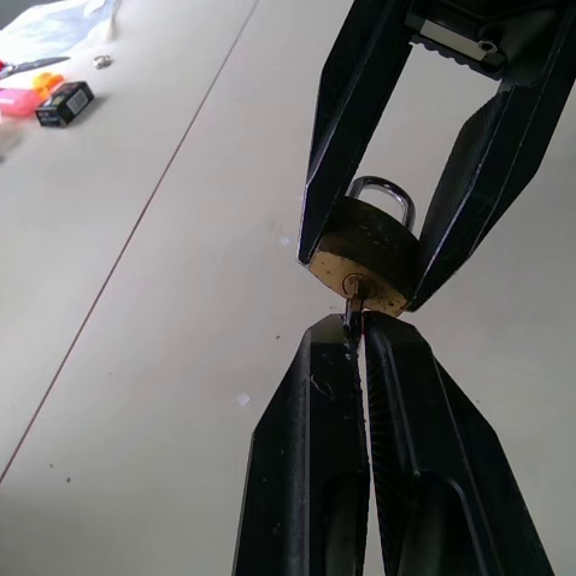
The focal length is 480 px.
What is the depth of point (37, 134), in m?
0.380
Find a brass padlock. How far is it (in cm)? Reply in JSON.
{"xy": [364, 256], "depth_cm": 10.0}
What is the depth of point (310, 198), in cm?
9.9
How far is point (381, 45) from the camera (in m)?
0.095
